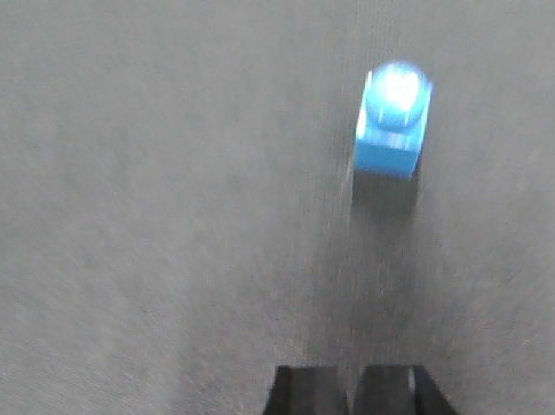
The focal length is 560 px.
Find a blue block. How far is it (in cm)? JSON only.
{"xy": [397, 92], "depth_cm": 24.7}
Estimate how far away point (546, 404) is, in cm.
26.9
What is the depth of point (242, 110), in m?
0.316
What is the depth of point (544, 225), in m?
0.292
